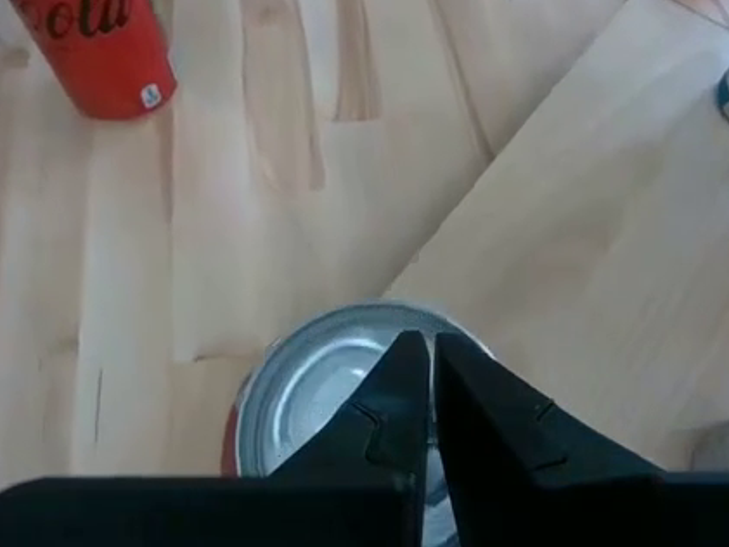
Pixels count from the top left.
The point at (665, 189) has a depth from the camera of 11.0 in.
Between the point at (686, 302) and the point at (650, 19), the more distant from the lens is the point at (650, 19).
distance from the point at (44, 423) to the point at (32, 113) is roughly 7.6 in
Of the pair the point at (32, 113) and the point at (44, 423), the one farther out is the point at (32, 113).
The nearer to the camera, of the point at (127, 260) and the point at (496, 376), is the point at (496, 376).
